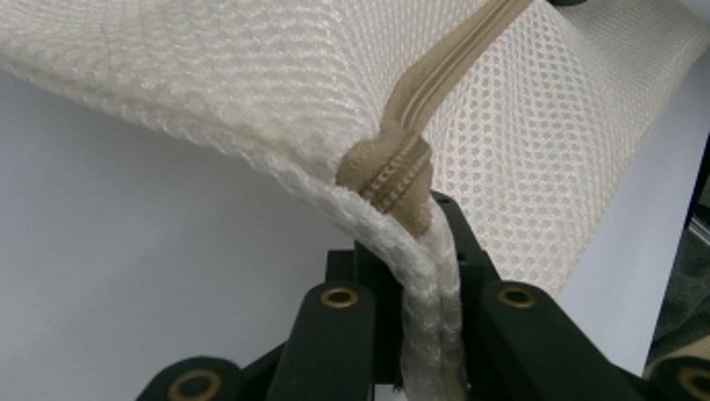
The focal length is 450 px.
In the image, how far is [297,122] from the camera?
0.272 feet

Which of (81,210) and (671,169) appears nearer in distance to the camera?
(81,210)

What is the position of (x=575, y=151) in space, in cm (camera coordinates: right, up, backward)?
(7.1, 1.6, -14.4)

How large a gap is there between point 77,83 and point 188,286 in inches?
2.07

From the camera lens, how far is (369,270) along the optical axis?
79 mm

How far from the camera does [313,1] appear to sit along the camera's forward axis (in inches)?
3.85

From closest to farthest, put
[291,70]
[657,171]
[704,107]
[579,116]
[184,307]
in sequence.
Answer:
1. [291,70]
2. [184,307]
3. [579,116]
4. [657,171]
5. [704,107]

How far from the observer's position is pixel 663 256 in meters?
0.171

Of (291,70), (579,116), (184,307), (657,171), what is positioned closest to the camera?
(291,70)

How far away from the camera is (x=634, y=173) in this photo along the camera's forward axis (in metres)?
0.188

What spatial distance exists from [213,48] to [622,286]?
0.505 ft

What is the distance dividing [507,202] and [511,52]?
6.3 centimetres

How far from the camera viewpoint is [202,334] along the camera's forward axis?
10.7 centimetres

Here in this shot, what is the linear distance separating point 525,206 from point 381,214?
2.44 inches

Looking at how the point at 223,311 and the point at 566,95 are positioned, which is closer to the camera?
the point at 223,311

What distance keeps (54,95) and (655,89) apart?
0.226m

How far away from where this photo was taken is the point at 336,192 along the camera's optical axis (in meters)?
0.078

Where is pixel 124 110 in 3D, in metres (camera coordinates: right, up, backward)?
(-0.043, 0.017, -0.084)

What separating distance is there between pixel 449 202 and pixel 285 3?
5.5 centimetres

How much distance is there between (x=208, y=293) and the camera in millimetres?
112

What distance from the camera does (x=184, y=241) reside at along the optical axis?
116 millimetres

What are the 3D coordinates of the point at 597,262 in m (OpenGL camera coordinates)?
(0.087, -0.022, -0.159)

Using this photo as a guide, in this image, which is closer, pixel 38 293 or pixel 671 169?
pixel 38 293
